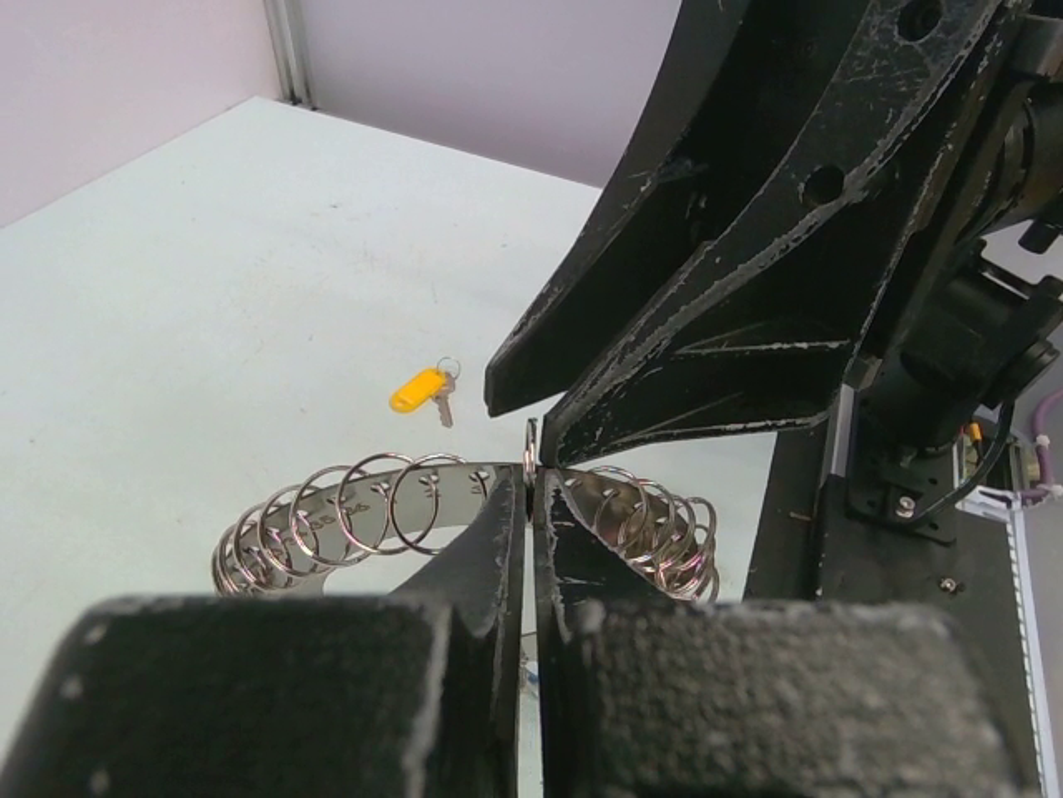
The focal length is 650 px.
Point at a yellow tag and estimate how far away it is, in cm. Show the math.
Position in the image: (429, 381)
Opposite edges: (392, 410), (443, 372)
Size in pixels = sqrt((443 - 392)^2 + (410 - 372)^2) = 64 px
Real size ≈ 4.9 cm
Depth = focal length * real size / size in pixels = 650 * 4.9 / 64 = 49.8 cm
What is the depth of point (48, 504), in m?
0.399
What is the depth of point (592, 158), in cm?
77.4
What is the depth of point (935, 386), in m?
0.428
